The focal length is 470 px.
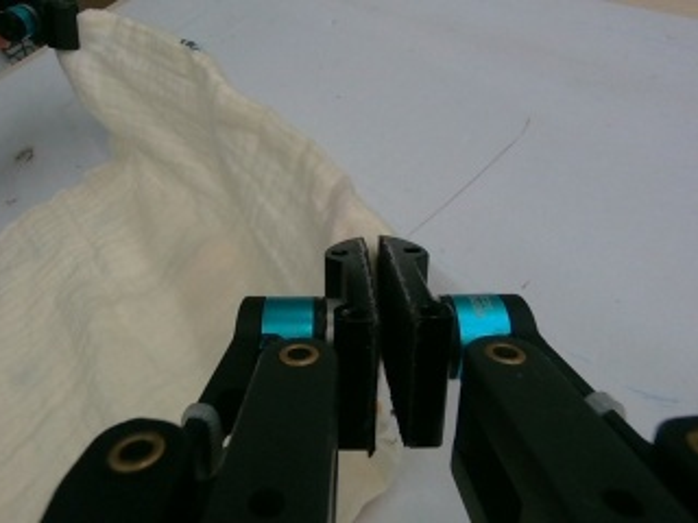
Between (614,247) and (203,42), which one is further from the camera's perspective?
(203,42)

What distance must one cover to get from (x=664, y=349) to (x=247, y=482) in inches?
6.72

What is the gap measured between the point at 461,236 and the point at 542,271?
3.7cm

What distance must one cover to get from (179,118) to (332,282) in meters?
0.186

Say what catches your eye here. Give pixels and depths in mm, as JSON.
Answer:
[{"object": "cloth", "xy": [131, 251], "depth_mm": 257}]

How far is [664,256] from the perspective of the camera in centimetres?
19.0

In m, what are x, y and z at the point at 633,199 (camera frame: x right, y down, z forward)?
(0.120, -0.026, 0.207)

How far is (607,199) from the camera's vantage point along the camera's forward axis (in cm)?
21.0

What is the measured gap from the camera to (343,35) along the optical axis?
33.3 centimetres

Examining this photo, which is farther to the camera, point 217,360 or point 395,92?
point 395,92

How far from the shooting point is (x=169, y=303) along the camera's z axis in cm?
23.0

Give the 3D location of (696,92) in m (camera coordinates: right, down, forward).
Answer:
(0.164, -0.080, 0.233)

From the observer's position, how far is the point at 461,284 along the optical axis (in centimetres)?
20.1

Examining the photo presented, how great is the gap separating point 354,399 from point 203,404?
2.6 cm

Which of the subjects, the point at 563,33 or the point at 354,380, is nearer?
the point at 354,380

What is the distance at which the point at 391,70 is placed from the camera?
0.296 meters

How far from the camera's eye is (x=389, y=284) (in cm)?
10.0

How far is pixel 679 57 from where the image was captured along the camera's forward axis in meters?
0.248
